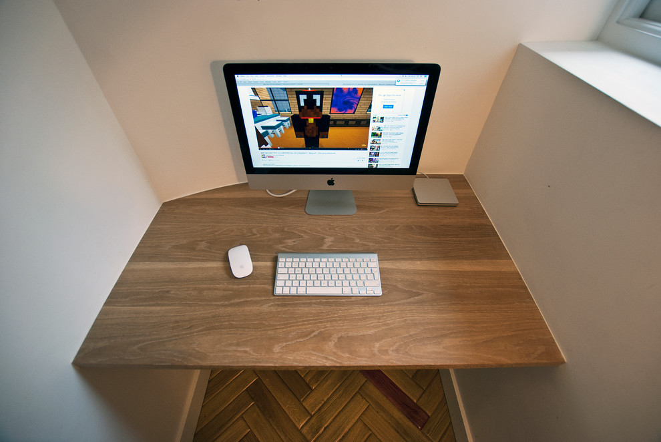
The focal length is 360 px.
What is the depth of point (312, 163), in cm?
102.4
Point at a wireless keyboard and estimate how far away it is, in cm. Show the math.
Location: (328, 274)
Opposite edges: (276, 274), (380, 274)
Apparent span = 380 - 276 = 104 px
Physical span ~ 27.3 cm
Distance from the camera = focal length * physical span / apparent span = 360 * 27.3 / 104 = 94.5 cm
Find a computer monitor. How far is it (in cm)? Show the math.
Location: (330, 127)
Opposite edges: (234, 123), (426, 127)
Apparent span = sqrt((426 - 234)**2 + (127 - 123)**2) = 192 px
Physical span ~ 50.8 cm
Distance from the camera = focal length * physical span / apparent span = 360 * 50.8 / 192 = 95.2 cm
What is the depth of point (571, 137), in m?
0.797
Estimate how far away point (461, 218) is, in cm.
111.0
